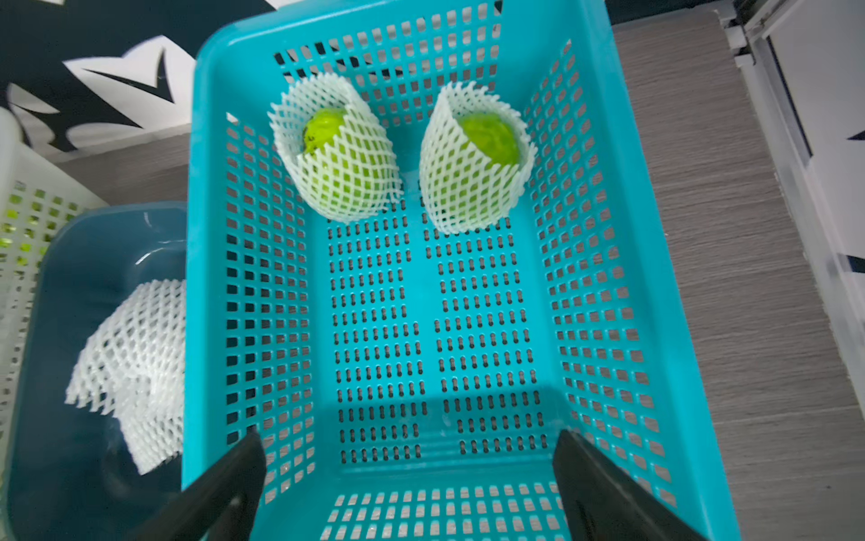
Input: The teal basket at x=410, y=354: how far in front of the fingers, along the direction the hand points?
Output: Estimated 142mm.
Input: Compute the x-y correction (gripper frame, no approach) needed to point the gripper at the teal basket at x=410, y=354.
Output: The gripper should go 8mm left and 87mm down.
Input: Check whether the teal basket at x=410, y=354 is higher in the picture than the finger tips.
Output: Yes.
